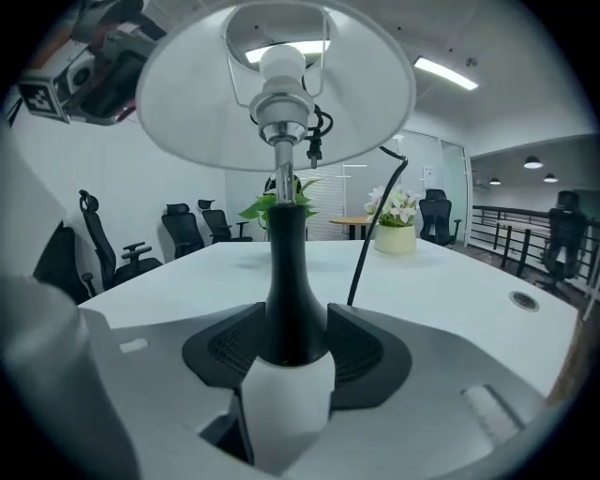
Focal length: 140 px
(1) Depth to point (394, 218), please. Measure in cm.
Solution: 32 centimetres.
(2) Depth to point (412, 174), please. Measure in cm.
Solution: 197 centimetres.
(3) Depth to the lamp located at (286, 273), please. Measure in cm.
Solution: 12 centimetres.
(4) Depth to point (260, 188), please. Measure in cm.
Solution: 233 centimetres.
